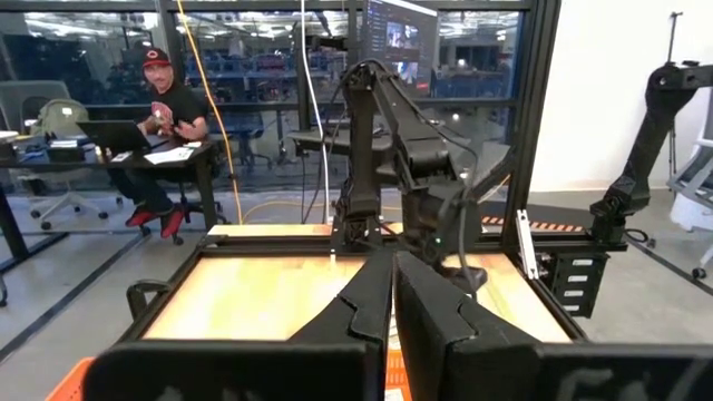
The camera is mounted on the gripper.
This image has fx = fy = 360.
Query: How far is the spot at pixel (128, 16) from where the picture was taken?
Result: 325.3 cm.
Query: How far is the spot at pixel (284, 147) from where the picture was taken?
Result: 366.0 cm.
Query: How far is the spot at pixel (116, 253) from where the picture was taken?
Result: 252.3 cm.
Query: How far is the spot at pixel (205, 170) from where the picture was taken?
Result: 212.0 cm.
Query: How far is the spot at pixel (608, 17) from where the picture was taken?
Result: 299.8 cm.
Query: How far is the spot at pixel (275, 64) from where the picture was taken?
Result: 341.7 cm.
